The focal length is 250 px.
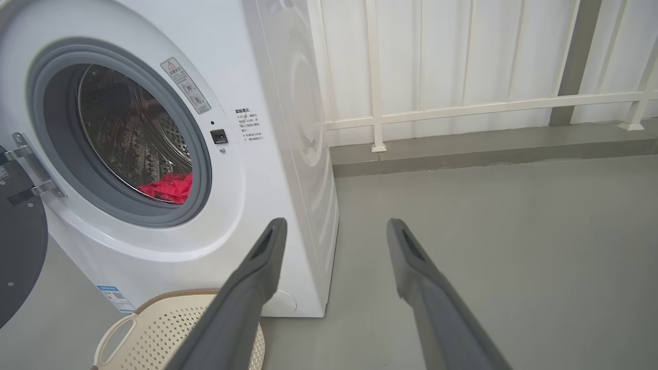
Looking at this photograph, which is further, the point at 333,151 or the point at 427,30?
the point at 333,151

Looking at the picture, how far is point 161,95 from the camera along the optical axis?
36.7cm

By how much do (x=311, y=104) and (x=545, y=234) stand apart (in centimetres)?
76.0

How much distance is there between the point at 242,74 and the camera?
12.81 inches

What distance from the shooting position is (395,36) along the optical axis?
108.3 cm

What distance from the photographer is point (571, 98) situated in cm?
104.9

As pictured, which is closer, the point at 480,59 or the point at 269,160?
the point at 269,160

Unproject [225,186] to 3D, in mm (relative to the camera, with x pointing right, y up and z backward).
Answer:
(-181, 36, -445)

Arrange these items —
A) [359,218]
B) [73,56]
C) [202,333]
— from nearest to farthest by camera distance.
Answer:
[202,333] < [73,56] < [359,218]

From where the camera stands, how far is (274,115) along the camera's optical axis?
364mm

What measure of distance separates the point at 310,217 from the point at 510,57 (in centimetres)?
117.7

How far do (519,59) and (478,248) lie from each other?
0.897 metres

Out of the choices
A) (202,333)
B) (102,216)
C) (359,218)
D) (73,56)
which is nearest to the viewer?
(202,333)

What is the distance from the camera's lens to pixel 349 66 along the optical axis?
1176mm

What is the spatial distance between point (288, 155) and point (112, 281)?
0.587m

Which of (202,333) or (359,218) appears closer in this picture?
(202,333)

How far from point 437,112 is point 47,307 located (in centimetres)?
172.0

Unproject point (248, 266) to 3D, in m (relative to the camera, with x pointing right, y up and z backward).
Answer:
(-0.026, -0.020, -0.082)

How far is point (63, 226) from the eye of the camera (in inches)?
20.84

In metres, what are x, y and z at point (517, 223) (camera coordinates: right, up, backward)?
(0.596, -0.054, -0.780)

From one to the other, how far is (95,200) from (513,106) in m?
1.526

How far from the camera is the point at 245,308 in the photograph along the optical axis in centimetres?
7.0

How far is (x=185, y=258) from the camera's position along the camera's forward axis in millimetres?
539
